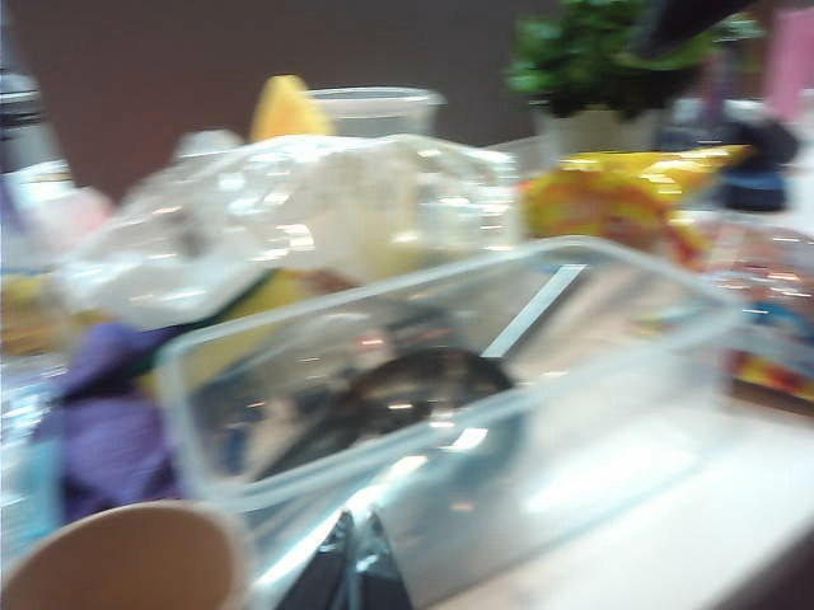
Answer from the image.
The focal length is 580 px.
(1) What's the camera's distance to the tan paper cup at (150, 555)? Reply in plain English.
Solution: It's roughly 20.1 centimetres from the lens.
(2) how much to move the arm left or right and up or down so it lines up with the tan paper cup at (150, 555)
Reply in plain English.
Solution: You'd go 8.4 centimetres left and 9.4 centimetres down.
